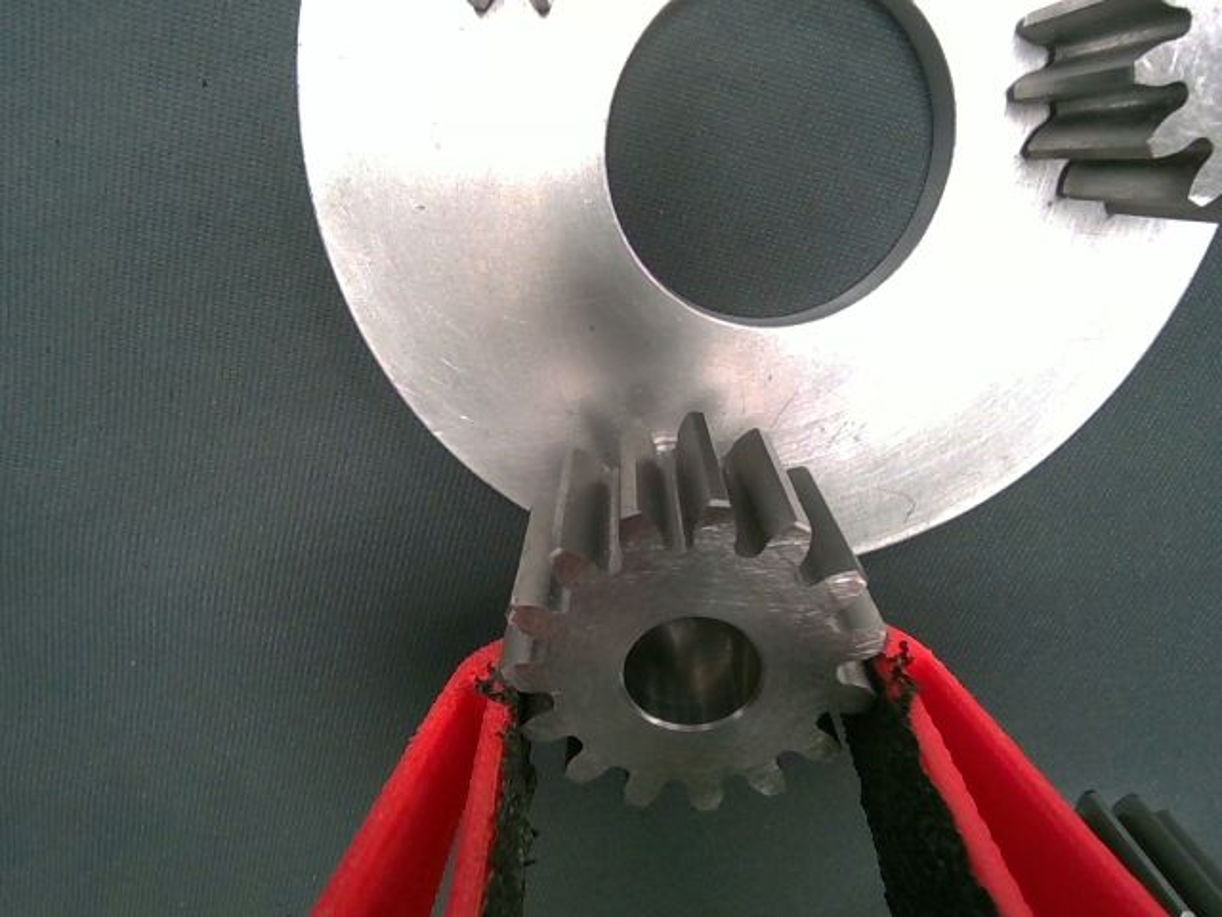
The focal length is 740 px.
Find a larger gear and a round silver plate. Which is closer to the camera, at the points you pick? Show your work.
Larger gear: pixel (669, 602), depth ≈ 7.5 cm
Round silver plate: pixel (503, 297), depth ≈ 11.0 cm
Compare the depths: 7.5 < 11.0
Answer: larger gear
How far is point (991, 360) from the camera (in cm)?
11.5
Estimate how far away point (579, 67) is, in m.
0.100
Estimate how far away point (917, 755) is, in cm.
7.1
